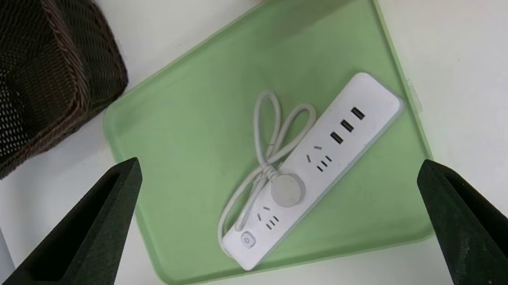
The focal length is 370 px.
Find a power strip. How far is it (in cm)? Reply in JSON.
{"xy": [364, 108], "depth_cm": 31.2}
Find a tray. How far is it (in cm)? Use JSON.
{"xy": [309, 38], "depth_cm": 35.6}
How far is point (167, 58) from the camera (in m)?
0.449
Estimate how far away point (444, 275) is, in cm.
33.2
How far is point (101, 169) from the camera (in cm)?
55.2
